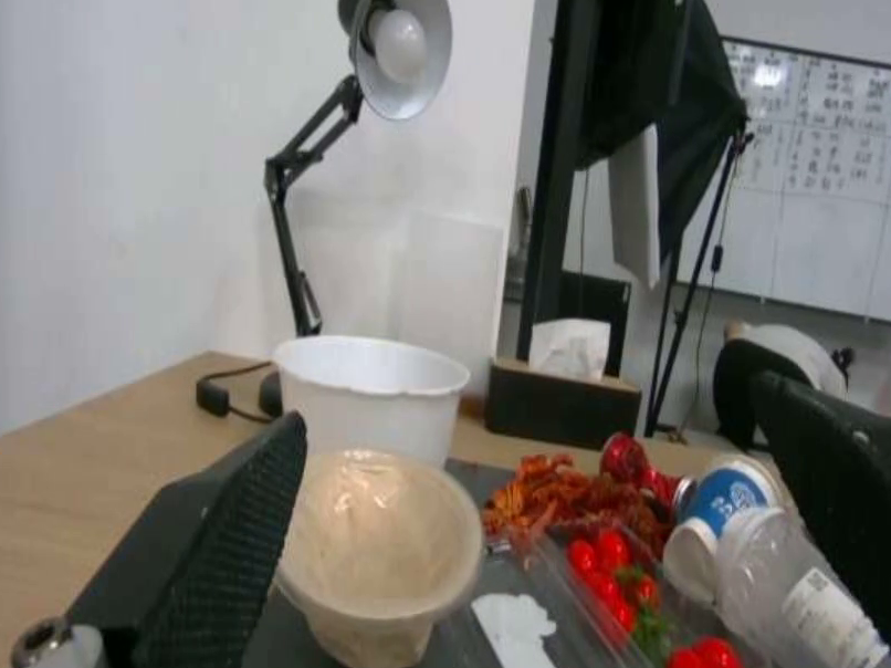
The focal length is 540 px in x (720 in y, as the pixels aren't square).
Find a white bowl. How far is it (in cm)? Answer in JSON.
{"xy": [369, 395], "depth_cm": 51.6}
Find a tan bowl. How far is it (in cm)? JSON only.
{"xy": [380, 557], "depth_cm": 41.4}
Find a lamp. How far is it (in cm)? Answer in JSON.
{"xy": [392, 41], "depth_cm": 55.7}
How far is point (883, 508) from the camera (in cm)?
7.7
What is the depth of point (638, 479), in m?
0.619
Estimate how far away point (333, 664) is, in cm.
34.0
